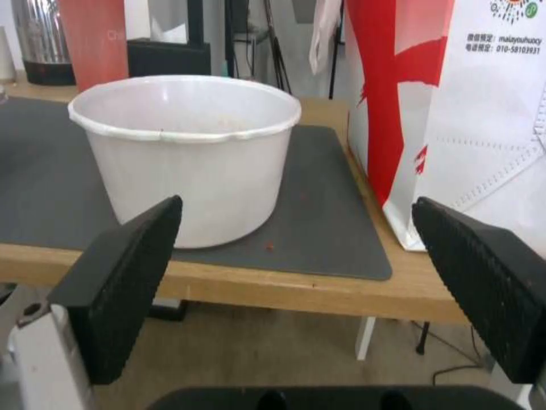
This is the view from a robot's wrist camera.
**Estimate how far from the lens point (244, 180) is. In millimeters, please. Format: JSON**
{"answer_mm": 246}

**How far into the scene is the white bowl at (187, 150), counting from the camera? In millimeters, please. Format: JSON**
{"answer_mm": 216}

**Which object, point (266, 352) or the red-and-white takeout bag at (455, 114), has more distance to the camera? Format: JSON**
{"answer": "point (266, 352)"}

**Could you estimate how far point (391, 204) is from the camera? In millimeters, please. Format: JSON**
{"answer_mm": 311}

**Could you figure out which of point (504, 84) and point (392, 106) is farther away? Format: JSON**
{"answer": "point (392, 106)"}

